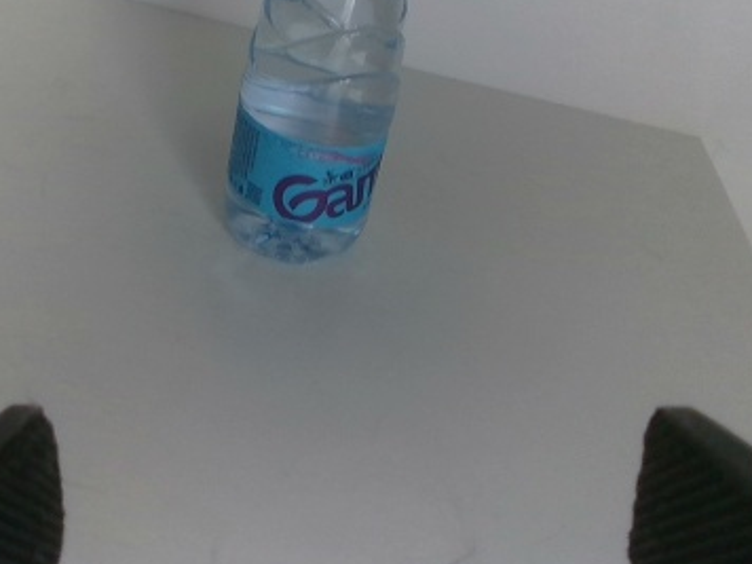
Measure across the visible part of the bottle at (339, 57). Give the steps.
Real size ≈ 6.3 cm
Endpoints: (250, 40), (401, 70)
Size in the image = √((401 - 250)² + (70 - 40)²) = 154 px
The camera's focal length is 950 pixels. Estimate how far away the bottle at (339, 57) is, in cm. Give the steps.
Depth = focal length × real size / size in the image = 950 × 6.3 / 154 = 38.9 cm
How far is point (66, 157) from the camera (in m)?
0.466
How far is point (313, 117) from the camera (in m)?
0.378
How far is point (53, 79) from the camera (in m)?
0.537
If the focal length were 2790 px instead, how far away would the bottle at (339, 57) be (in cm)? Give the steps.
Depth = focal length × real size / size in the image = 2790 × 6.3 / 154 = 114.1 cm
